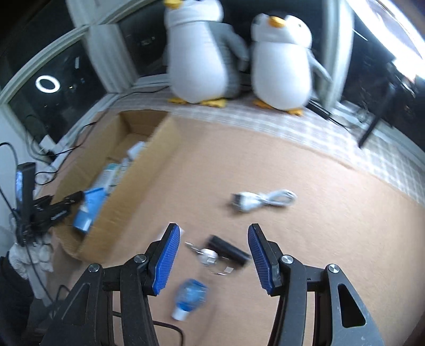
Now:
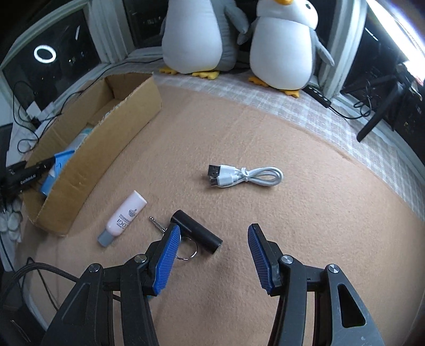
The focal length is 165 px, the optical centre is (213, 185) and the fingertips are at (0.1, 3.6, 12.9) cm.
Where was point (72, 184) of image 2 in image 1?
[110, 220]
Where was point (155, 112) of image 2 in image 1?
[175, 146]
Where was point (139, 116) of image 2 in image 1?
[163, 152]
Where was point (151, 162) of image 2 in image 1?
[180, 194]
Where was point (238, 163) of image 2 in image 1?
[256, 188]
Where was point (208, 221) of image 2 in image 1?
[237, 241]
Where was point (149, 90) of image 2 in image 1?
[169, 128]
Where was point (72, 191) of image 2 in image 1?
[111, 226]
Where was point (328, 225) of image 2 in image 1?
[337, 232]
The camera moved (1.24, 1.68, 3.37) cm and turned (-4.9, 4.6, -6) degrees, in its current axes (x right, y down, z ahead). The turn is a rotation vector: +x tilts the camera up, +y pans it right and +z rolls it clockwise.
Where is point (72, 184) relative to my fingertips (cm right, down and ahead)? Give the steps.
Match in image 1: (110, 220)
Lens distortion: too large to triangulate
Estimated depth ~ 13.9 cm
Right of the camera ~ -16.4 cm
Down from the camera ~ -0.1 cm
From the fingertips = (right, down, depth) - fingertips = (-16.4, -0.1, 13.9) - (0.1, 3.6, 12.9) = (-16.5, -3.7, 1.0) cm
Between the fingers? no
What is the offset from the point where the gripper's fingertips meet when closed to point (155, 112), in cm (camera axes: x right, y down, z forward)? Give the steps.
Match in image 1: (175, 146)
Lens distortion: too large to triangulate
Estimated depth ~ 22.3 cm
Right of the camera ~ -8.8 cm
Down from the camera ~ -11.0 cm
From the fingertips = (right, down, depth) - fingertips = (-8.8, -11.0, 22.3) - (0.1, 3.6, 12.9) = (-8.9, -14.6, 9.4) cm
Between the fingers? no
